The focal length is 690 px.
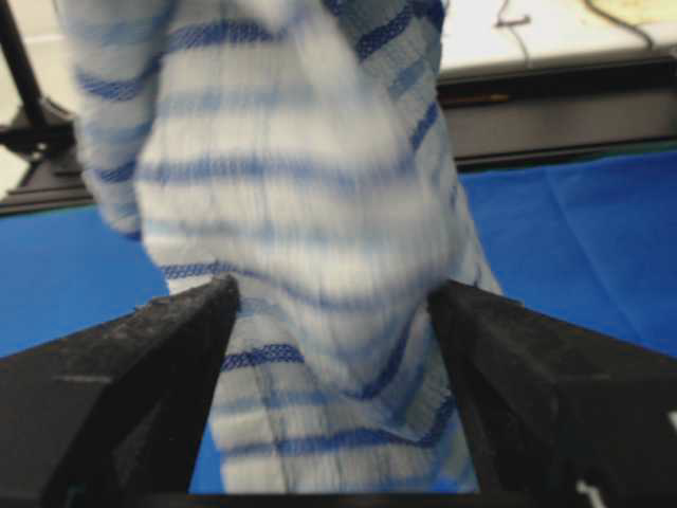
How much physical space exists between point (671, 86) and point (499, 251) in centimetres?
37.2

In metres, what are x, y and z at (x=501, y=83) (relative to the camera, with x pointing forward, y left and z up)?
(0.815, -0.199, 0.216)

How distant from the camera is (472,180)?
25.49 inches

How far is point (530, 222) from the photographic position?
58.6 centimetres

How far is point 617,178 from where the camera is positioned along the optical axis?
625mm

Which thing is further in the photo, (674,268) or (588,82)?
(588,82)

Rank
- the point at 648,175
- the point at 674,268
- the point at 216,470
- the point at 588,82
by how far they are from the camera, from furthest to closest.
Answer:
the point at 588,82 > the point at 648,175 > the point at 674,268 > the point at 216,470

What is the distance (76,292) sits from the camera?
0.569 metres

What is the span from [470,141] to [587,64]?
24.8cm

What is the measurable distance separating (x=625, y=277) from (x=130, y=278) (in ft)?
1.295

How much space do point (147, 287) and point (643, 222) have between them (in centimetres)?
41.4

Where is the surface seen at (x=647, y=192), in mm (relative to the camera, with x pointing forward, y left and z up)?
(605, -276, 64)

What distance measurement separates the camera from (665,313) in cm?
48.4

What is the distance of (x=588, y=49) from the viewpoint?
0.885 m

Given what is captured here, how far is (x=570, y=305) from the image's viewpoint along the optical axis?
19.71 inches

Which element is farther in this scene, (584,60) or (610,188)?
(584,60)

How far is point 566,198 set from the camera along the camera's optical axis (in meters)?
0.610

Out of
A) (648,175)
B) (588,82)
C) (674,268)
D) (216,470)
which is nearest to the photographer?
(216,470)

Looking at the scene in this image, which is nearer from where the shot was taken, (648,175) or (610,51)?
(648,175)

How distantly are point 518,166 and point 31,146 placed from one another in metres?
0.531

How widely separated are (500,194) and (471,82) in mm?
254

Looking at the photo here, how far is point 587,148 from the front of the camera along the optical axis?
0.682 meters

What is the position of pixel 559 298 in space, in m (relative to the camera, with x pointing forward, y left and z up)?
(0.508, -0.166, -0.025)
